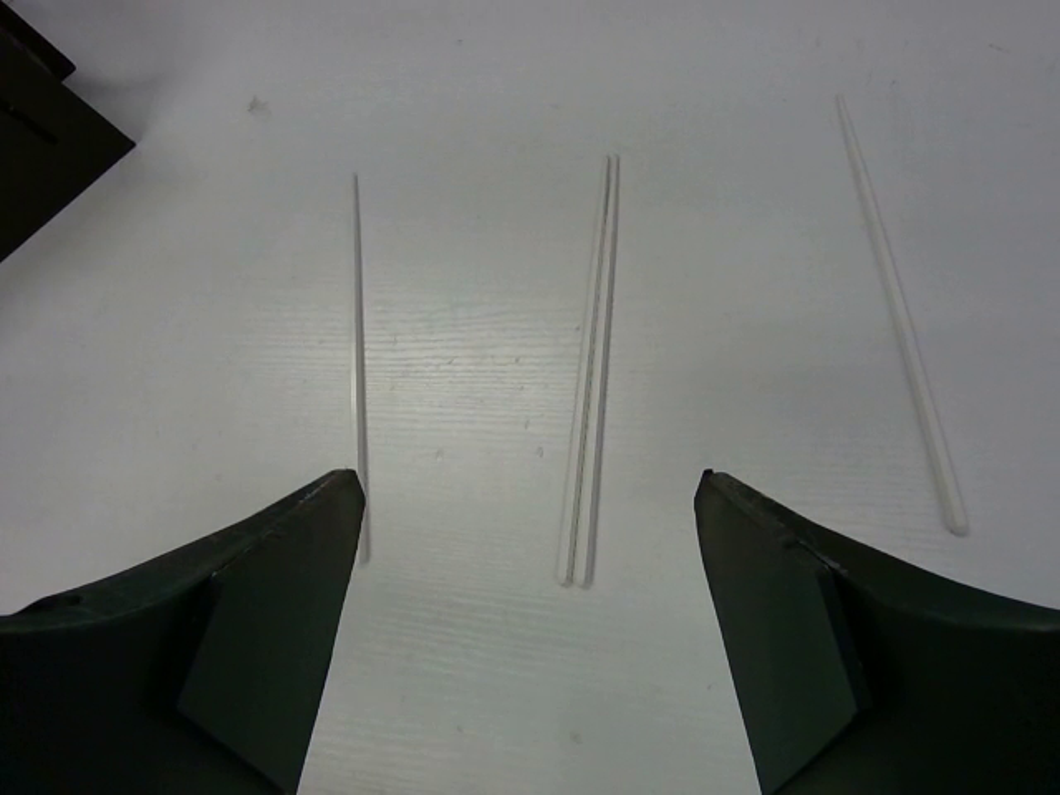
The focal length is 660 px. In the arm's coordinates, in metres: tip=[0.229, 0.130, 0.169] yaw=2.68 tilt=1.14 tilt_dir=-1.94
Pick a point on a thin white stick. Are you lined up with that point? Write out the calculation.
Thin white stick: at (951, 501)
Spot straight below the gripper: (599, 535)
Offset right in the image ≈ 0.154 m
Offset up in the image ≈ 0.012 m
Image right, in the arm's axes = (cos(yaw), sin(yaw)) = (cos(2.68), sin(2.68)) = (-0.895, 0.445)
Image up, in the arm's axes = (-sin(yaw), cos(yaw)) = (-0.445, -0.895)
Move = offset right × image right + offset up × image up = 0.154 × (-0.895, 0.445) + 0.012 × (-0.445, -0.895) = (-0.143, 0.058) m
New position = tip + move = (0.229, 0.130) + (-0.143, 0.058) = (0.086, 0.188) m
Length of the move = √((-0.143)² + 0.058²) = 0.154 m
Lined up (within 0.02 m)? 0.154 ≥ 0.02, so no
